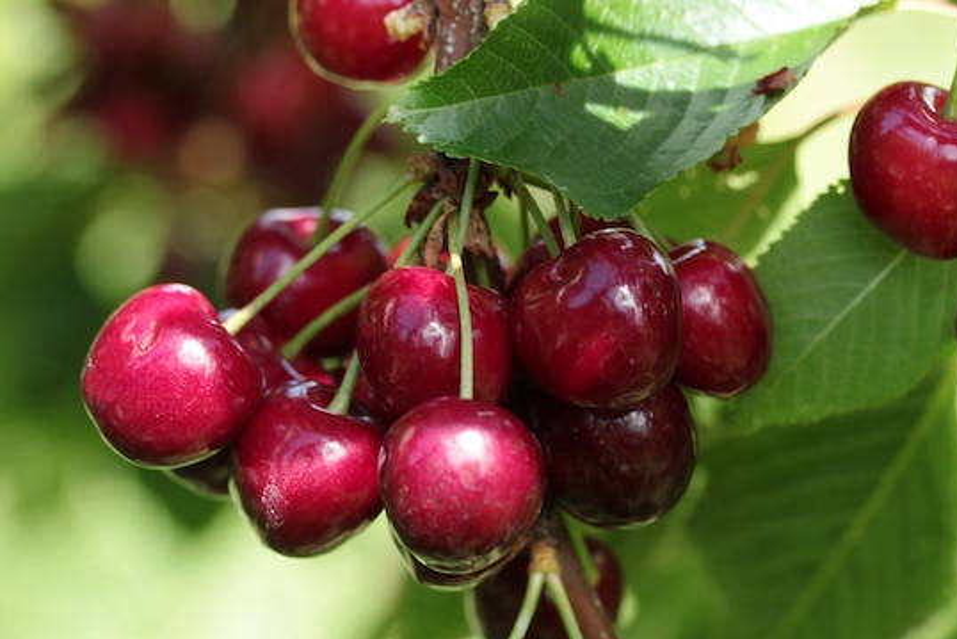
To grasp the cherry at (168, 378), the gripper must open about 24 mm.
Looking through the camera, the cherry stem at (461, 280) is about 289 mm away.
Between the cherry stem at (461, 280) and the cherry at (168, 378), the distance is 41 mm.
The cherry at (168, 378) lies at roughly 294 mm from the camera.
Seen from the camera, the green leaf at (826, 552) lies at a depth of 386 mm.
